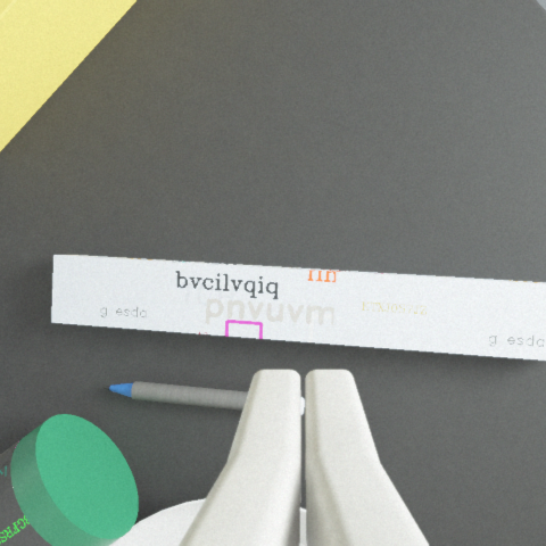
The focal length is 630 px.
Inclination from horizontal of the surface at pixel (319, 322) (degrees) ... 0
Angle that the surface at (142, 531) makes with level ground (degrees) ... 40
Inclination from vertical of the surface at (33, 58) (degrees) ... 0
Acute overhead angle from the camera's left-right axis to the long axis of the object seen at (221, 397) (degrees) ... 3
